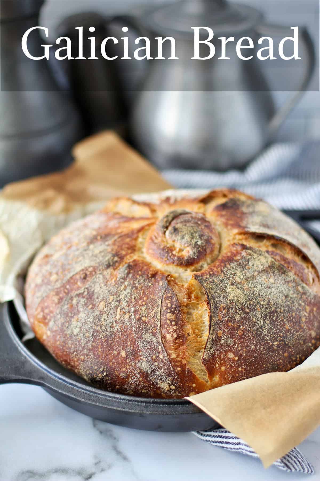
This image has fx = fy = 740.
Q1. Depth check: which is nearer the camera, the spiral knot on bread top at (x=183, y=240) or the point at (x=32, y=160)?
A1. Going with the spiral knot on bread top at (x=183, y=240).

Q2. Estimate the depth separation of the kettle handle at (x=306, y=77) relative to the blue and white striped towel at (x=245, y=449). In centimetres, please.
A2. The kettle handle at (x=306, y=77) is 36.2 centimetres farther back.

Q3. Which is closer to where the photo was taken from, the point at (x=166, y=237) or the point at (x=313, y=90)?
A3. The nearer one is the point at (x=166, y=237).

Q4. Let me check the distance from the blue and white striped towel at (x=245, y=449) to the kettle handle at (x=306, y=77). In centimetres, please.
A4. Roughly 51.6 centimetres.

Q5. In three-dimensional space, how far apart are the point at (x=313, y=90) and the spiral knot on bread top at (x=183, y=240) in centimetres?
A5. Roughly 54.9 centimetres.

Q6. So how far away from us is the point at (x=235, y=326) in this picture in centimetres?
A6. About 55.2 centimetres.

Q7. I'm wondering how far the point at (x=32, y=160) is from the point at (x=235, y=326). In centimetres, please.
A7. It comes to 43.6 centimetres.

